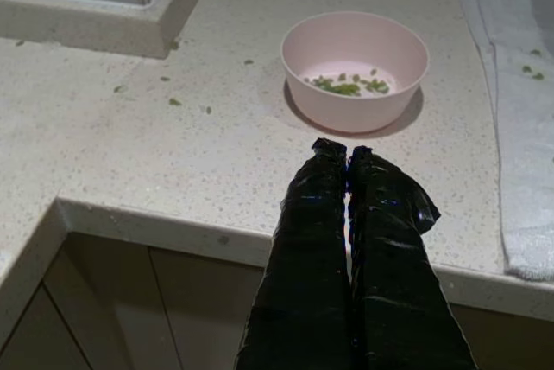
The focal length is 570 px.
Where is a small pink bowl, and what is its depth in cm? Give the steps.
Location: (342, 42)
Opposite edges: (286, 72), (425, 72)
Size in the image = 425 - 286 = 139 px
Real size ~ 11.5 cm
Depth = focal length * real size / size in the image = 570 * 11.5 / 139 = 47.2 cm
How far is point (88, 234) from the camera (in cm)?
44.4
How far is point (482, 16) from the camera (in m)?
0.57
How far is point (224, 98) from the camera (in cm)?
47.9
